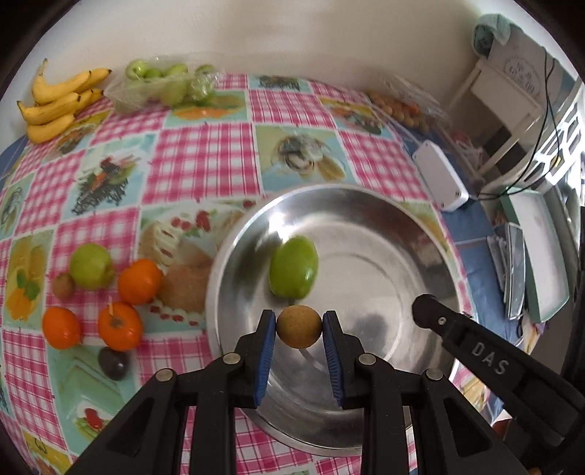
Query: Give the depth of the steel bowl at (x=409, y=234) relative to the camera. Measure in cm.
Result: 21.5 centimeters
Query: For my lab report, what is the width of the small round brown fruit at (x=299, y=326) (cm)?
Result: 2.4 centimeters
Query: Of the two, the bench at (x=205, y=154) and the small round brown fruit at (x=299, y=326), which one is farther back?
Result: the bench
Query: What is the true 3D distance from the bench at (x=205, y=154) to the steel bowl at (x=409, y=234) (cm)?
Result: 23.9 centimeters
